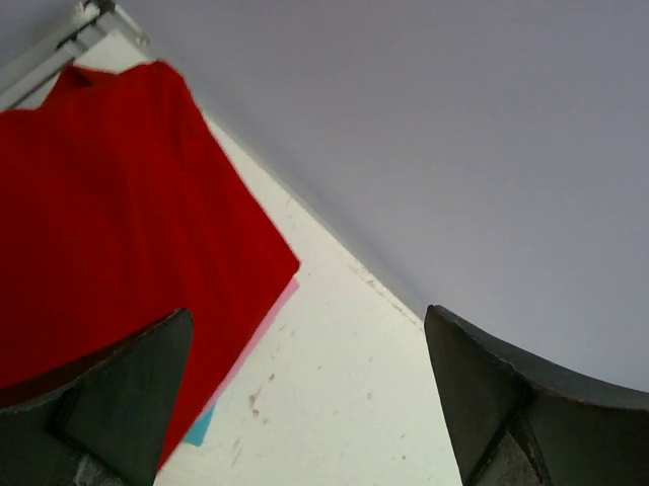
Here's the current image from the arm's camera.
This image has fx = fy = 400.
Does the ray from the fingers go within 5 centimeters of the red cloth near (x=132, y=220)? Reply YES or NO.
NO
What forward distance along the tool axis separates the fingertips from the red cloth? Answer in centimetres.
10 centimeters
